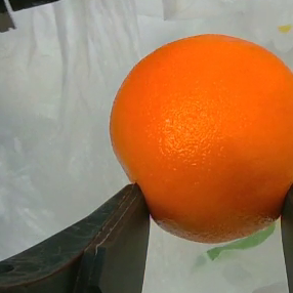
From the viewpoint of this photo, the round fruit at x=211, y=135 is 12.7 cm away.
In this photo, of pixel x=130, y=227 and pixel x=153, y=63, the more distant one is pixel x=153, y=63.
The distance from the camera to pixel x=185, y=105 is 13.1 cm.
The distance between the lens and pixel x=28, y=176 is 40.3 cm.
